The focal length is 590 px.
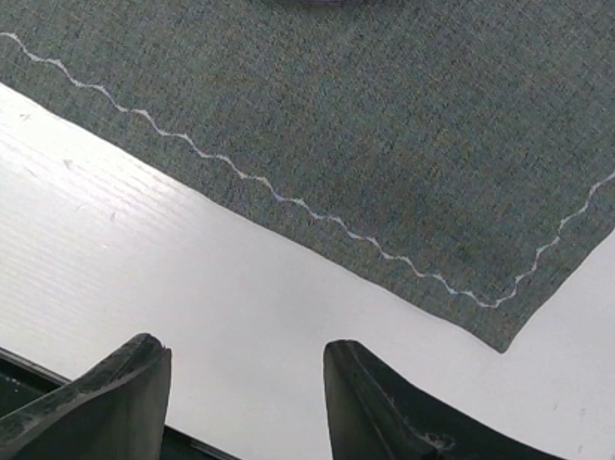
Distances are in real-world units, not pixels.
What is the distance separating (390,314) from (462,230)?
6.0cm

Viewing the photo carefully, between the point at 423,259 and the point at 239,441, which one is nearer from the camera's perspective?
the point at 423,259

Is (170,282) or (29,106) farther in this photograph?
(170,282)

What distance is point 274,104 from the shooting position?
0.947 ft

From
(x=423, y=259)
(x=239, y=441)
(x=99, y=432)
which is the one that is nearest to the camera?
(x=99, y=432)

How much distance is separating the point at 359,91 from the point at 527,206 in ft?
0.361

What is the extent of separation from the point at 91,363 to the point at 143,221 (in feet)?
0.306

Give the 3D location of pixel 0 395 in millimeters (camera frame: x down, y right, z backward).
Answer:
(96, -179, -320)

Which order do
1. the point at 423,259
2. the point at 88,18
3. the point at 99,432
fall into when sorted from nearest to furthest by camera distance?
1. the point at 99,432
2. the point at 88,18
3. the point at 423,259

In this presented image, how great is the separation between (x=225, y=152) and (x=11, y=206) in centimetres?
11.4

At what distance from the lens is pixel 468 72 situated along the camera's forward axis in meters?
0.295

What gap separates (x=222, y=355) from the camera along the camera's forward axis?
329 millimetres

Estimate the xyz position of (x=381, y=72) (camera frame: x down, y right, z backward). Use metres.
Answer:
(-0.075, 0.035, -0.290)

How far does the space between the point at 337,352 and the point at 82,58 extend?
0.684 feet

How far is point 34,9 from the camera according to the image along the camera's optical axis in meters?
0.261

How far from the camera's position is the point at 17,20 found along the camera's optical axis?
0.262 meters

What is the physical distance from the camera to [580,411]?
0.368 meters

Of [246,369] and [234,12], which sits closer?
[234,12]

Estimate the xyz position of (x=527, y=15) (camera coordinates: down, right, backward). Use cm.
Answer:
(-10.0, 10.2, -29.0)

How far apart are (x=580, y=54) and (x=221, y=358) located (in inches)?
9.49

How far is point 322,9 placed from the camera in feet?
0.911

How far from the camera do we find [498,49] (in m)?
0.293

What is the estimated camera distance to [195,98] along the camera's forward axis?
0.929 feet
